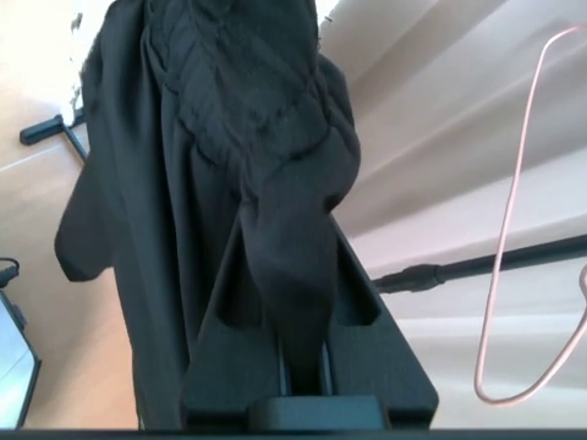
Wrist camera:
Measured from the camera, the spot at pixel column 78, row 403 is 0.925 metres away.
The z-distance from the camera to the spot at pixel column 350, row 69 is 0.786 metres.
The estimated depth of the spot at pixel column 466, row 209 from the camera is 0.705 metres.
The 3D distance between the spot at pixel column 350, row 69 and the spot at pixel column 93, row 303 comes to 0.857 metres.
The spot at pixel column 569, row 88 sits 0.546 metres from the camera.
